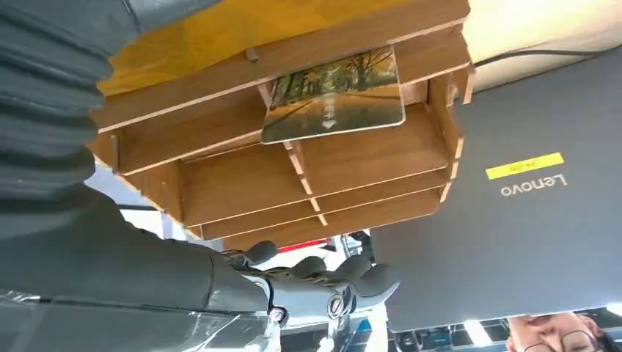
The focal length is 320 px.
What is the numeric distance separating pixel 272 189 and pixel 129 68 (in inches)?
4.58

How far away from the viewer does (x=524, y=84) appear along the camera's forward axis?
35.6cm

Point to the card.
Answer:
[334,95]

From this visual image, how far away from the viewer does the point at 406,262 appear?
34.2cm

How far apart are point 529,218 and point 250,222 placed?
27.6 cm

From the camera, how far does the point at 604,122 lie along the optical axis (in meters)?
0.319

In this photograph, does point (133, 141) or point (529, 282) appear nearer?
point (133, 141)

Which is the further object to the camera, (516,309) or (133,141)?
(516,309)

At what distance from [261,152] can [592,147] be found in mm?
330

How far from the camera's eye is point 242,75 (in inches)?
5.73

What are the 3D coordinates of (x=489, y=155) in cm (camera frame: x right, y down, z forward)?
(19.5, -2.5, 34.6)

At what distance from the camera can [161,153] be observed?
0.593ft

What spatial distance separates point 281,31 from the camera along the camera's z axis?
144mm

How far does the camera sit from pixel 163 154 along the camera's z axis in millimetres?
180

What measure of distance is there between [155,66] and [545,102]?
0.383 m

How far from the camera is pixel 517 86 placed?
0.358 meters

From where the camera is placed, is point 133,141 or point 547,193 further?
point 547,193

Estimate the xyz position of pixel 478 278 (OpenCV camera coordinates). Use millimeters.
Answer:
(168, 101, 317)
